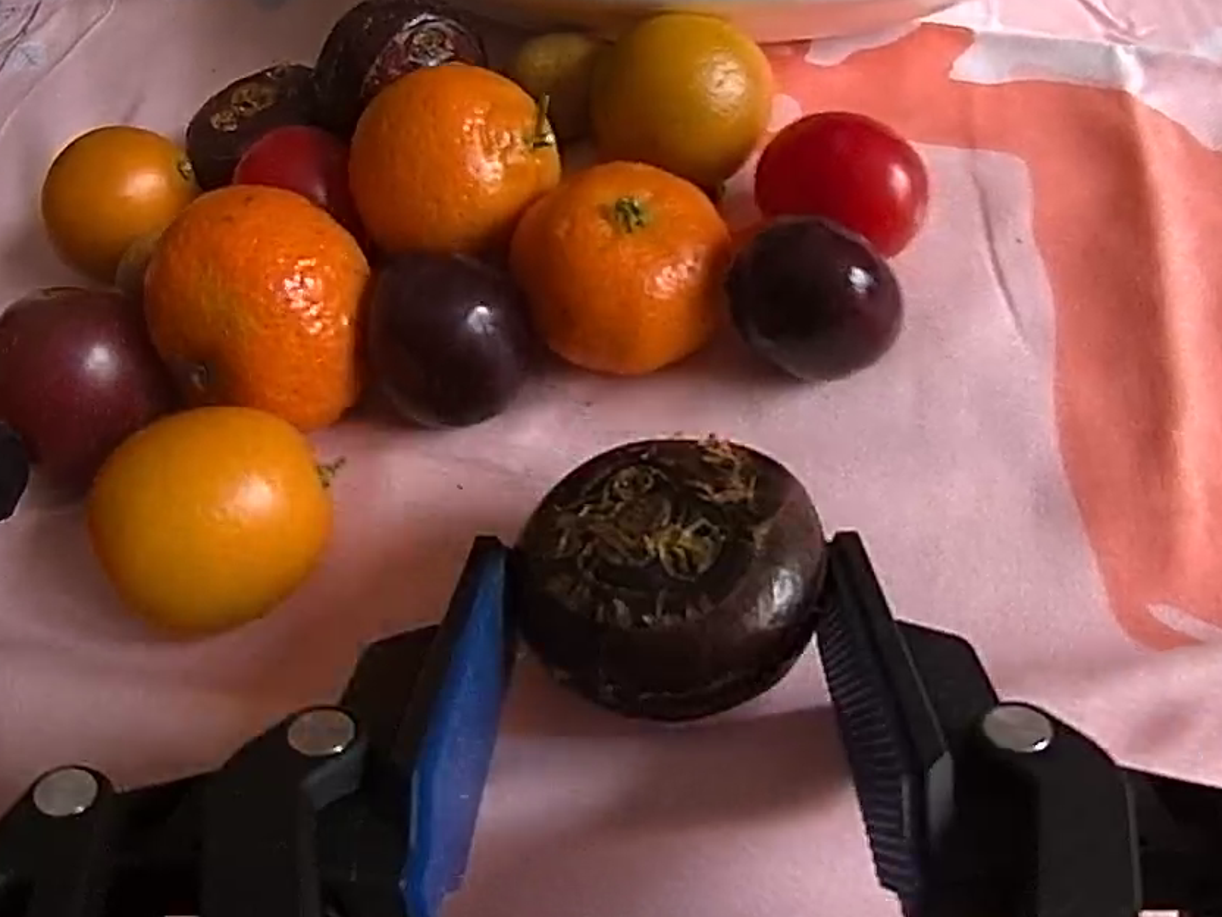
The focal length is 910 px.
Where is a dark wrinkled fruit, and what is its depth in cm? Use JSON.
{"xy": [670, 575], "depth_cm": 10.2}
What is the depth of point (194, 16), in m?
0.26
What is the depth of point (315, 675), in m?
0.13
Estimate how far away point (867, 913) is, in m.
0.10
